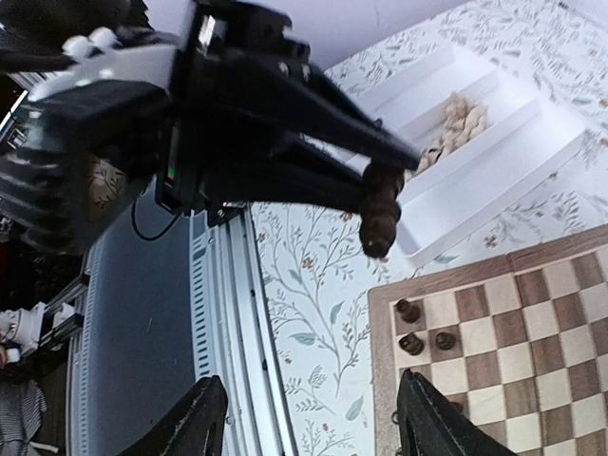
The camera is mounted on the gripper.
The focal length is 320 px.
depth reading for the spot at pixel 413,28 (cm) ... 54.3
depth at the spot at pixel 263,163 (cm) ... 12.4
the spot at pixel 465,233 distance from viewpoint (cm) ... 30.5
depth of the spot at pixel 307,437 (cm) ... 28.7
closer to camera (the spot at pixel 434,357 vs the spot at pixel 169,242) ... spot at pixel 434,357
the spot at pixel 463,118 camera depth (cm) ... 37.1
the spot at pixel 413,28 to the spot at pixel 465,233 straight line (cm) ... 47.0
